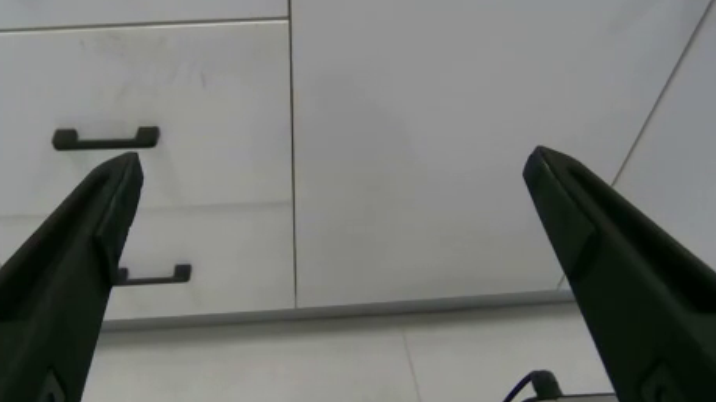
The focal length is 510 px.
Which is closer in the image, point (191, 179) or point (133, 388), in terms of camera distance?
point (191, 179)

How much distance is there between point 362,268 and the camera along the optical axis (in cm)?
68.6

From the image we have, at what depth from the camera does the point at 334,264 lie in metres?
0.67

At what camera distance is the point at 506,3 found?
0.47m

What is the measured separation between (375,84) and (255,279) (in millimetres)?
312

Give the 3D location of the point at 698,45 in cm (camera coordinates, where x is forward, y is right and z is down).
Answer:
(54.4, 33.4, -15.4)

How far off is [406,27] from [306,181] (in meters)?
0.20

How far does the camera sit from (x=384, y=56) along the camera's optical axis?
486 mm

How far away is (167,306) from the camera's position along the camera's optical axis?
67.8 cm

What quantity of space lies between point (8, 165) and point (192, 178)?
0.19 m

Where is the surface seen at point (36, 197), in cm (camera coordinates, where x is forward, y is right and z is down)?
(52.9, -35.5, -0.4)

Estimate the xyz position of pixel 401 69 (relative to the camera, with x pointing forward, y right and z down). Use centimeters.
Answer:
(49.8, 4.1, -12.7)

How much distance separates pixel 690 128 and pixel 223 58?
521 mm

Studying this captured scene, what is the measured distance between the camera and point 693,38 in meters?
0.54

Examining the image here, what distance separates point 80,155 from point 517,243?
1.779ft

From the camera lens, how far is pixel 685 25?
1.720 feet

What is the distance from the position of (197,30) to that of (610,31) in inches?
15.23

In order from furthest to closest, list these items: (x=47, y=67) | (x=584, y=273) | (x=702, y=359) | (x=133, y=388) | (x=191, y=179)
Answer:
(x=133, y=388) → (x=191, y=179) → (x=47, y=67) → (x=584, y=273) → (x=702, y=359)

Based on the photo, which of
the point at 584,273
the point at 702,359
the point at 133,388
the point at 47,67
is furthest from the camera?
the point at 133,388

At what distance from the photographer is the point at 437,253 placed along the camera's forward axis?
2.250 ft

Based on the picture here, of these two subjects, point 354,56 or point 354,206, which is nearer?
point 354,56

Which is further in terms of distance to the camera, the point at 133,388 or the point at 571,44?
the point at 133,388

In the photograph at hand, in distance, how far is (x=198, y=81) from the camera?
0.47m
